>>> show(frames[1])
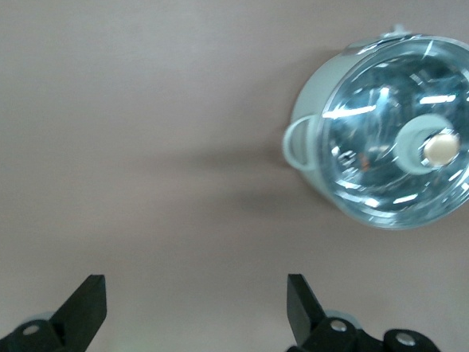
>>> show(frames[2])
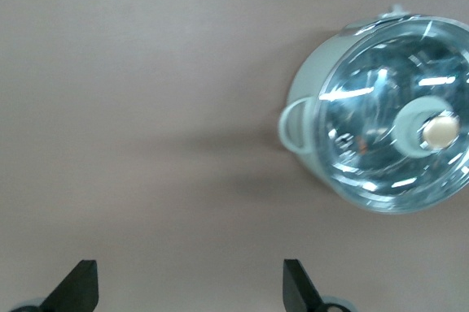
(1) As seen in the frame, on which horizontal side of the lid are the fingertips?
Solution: left
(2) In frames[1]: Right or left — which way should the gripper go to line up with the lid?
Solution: right
